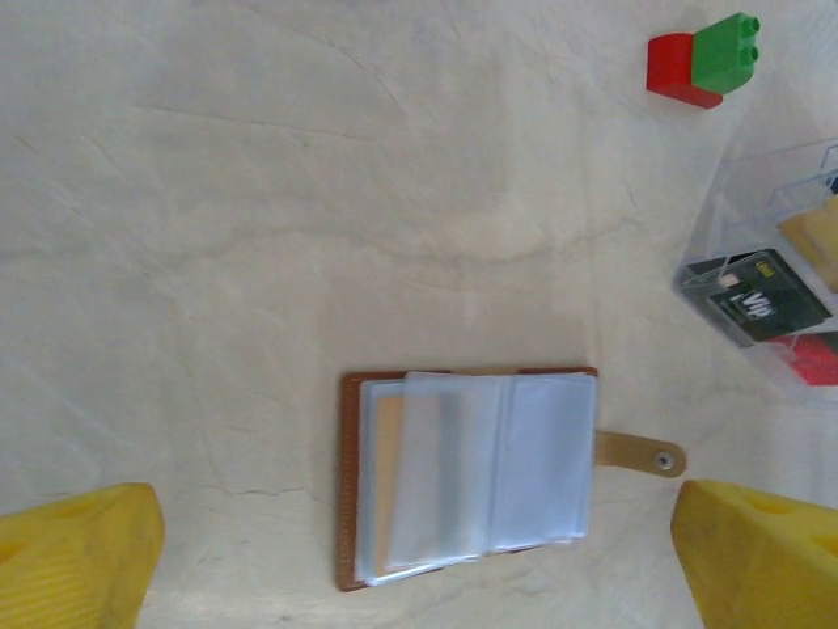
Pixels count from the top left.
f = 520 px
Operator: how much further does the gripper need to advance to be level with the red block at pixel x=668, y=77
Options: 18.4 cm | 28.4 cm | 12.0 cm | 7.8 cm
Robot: 28.4 cm
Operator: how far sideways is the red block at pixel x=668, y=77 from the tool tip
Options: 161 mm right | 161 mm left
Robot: 161 mm right
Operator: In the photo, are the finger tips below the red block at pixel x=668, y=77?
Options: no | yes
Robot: yes
